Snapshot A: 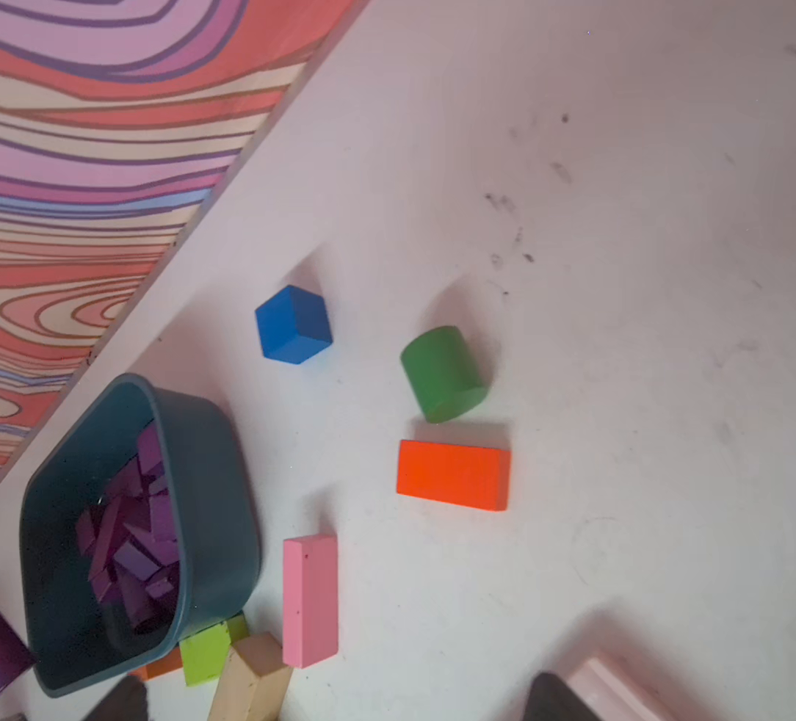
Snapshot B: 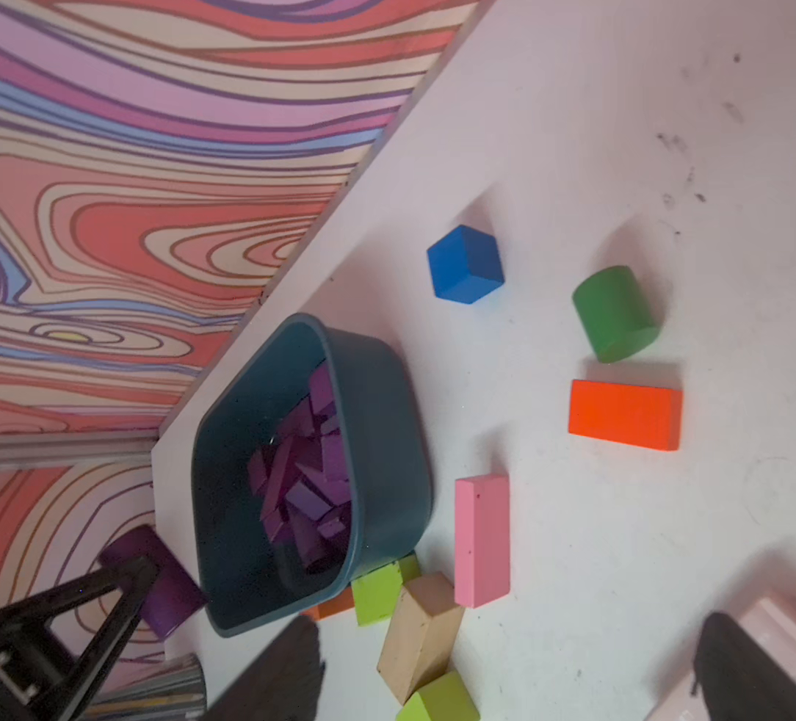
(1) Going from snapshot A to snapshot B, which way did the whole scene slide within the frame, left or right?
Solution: right
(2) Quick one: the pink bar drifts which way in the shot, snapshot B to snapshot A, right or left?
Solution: left
